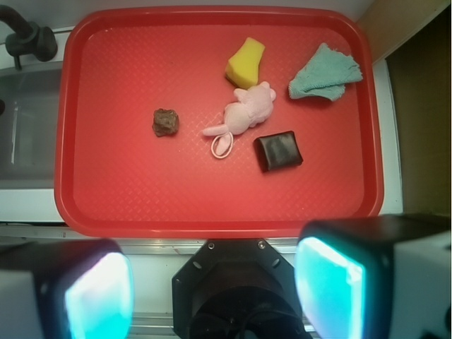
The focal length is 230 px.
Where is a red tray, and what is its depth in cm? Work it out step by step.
Pixel: (128, 191)
Opposite edges: (58, 122), (377, 122)
Apparent span = 377 - 58 = 319 px
Real span: about 40.7 cm
Distance = focal length * real span / apparent span = 230 * 40.7 / 319 = 29.3 cm
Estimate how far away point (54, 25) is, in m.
0.31
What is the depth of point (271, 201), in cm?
29.2
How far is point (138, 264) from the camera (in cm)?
29.5
